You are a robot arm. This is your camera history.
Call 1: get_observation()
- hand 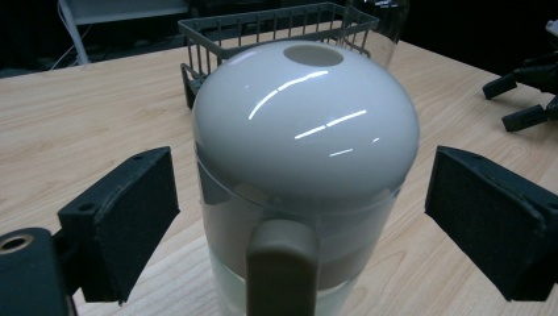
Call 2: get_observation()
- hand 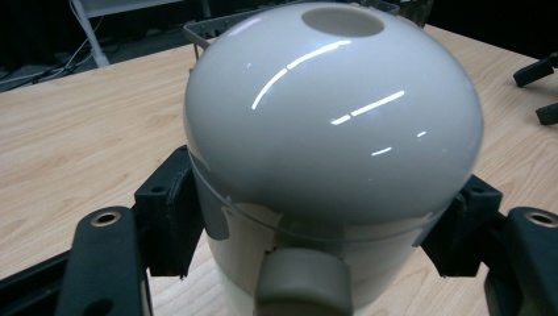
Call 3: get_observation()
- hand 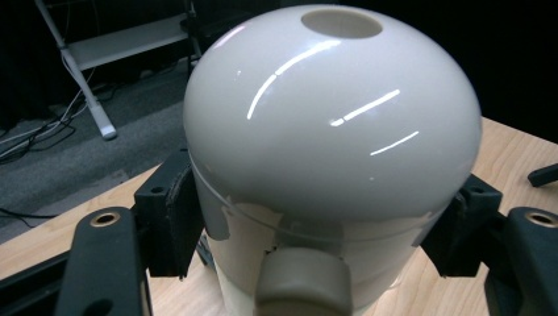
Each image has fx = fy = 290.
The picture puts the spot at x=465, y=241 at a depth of 3.0 inches.
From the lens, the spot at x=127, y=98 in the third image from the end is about 14.3 inches away.
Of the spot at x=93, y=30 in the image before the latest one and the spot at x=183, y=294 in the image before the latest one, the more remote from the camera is the spot at x=93, y=30 in the image before the latest one.
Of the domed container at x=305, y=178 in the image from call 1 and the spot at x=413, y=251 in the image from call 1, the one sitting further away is the spot at x=413, y=251 in the image from call 1.
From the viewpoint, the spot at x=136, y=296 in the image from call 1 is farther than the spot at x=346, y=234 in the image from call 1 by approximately 4.6 inches.
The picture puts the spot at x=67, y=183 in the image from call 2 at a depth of 10.4 inches.
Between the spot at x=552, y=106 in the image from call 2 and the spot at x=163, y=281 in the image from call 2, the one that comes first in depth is the spot at x=163, y=281 in the image from call 2.
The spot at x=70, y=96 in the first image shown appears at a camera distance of 14.0 inches.
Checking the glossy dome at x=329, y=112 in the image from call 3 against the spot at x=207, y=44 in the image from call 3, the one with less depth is the glossy dome at x=329, y=112 in the image from call 3.
